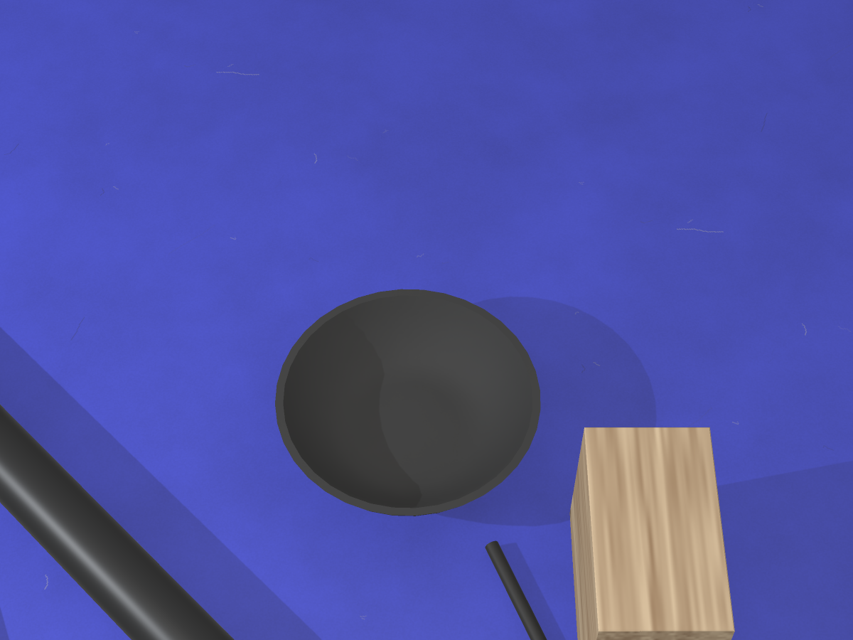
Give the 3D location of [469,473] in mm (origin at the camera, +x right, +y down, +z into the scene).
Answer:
(16, 57, 579)

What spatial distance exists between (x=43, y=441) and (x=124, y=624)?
3.72 inches

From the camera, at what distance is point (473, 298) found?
2.079ft

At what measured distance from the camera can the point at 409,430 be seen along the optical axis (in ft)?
1.95

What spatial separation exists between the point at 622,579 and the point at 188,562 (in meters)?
0.17

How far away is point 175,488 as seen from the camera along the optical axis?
584 millimetres

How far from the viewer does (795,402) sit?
1.988 feet

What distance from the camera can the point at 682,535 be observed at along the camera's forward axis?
504 mm

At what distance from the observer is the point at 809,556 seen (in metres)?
0.57

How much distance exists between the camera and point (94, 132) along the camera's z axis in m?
0.68

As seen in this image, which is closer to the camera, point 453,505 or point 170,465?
point 453,505

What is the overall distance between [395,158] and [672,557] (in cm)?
24.7

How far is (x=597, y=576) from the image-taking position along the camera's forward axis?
49.5 centimetres

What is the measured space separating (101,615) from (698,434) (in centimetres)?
21.9

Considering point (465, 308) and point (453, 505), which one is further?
point (465, 308)

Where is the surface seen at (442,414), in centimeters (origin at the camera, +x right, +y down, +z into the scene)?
(0.6, 3.6, 59.8)

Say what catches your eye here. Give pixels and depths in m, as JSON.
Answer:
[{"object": "bowl", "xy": [407, 402], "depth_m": 0.601}]

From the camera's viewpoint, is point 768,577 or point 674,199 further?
point 674,199
